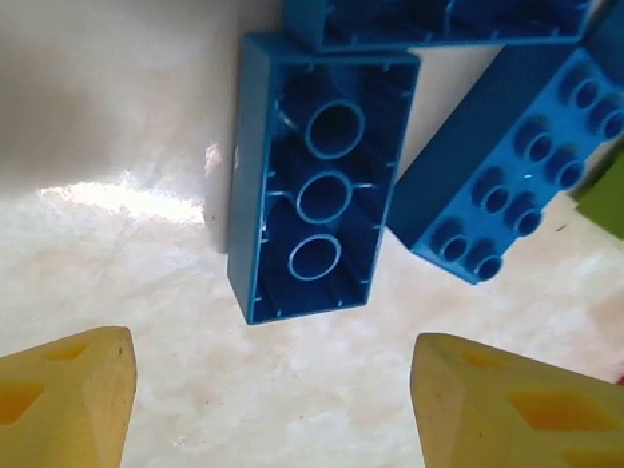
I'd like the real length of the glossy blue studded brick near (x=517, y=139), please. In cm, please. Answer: 6.2 cm
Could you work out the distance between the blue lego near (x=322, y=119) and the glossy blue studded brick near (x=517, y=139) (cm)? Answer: 5.2 cm
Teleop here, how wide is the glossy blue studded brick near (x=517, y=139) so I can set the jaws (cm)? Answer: 3.5 cm
